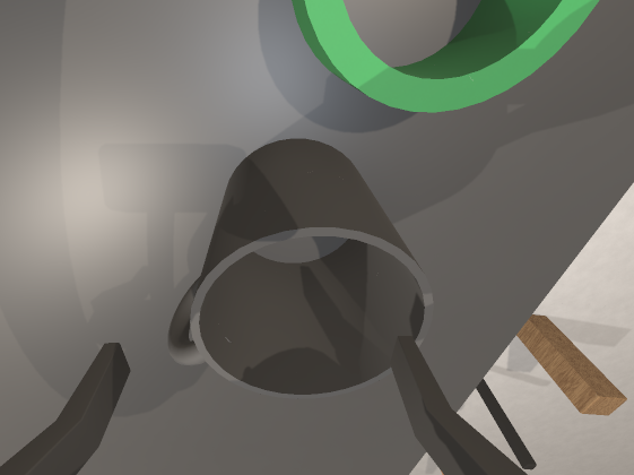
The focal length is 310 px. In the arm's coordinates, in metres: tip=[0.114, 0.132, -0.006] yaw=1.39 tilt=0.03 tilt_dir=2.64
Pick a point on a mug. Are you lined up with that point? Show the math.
Mug: pixel (301, 286)
Going straight down, the gripper lands at: (265, 217)
Gap right in the image ≈ 0.020 m
Gap up in the image ≈ -0.034 m
Image right, in the arm's axes = (cos(yaw), sin(yaw)) = (cos(1.39), sin(1.39)) = (0.180, 0.984)
Image up, in the arm's axes = (-sin(yaw), cos(yaw)) = (-0.984, 0.180)
Move = gap right * image right + gap up * image up = 0.020 * (0.180, 0.984) + (-0.034) * (-0.984, 0.180) = (0.037, 0.014) m
New position = tip + move = (0.114, 0.132) + (0.037, 0.014) = (0.151, 0.146) m
Distance to move = sqrt(0.037^2 + 0.014^2) = 0.040 m
Lined up (within 0.02 m)? 0.040 >= 0.02, so no
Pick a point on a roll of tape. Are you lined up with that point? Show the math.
Roll of tape: pixel (494, 39)
Going straight down, the gripper lands at: (265, 217)
Gap right in the image ≈ 0.091 m
Gap up in the image ≈ 0.094 m
Image right, in the arm's axes = (cos(yaw), sin(yaw)) = (cos(1.39), sin(1.39)) = (0.180, 0.984)
Image up, in the arm's axes = (-sin(yaw), cos(yaw)) = (-0.984, 0.180)
Move = gap right * image right + gap up * image up = 0.091 * (0.180, 0.984) + 0.094 * (-0.984, 0.180) = (-0.076, 0.106) m
New position = tip + move = (0.114, 0.132) + (-0.076, 0.106) = (0.038, 0.238) m
Distance to move = sqrt((-0.076)^2 + 0.106^2) = 0.130 m
Lined up (within 0.02 m)? 0.130 >= 0.02, so no
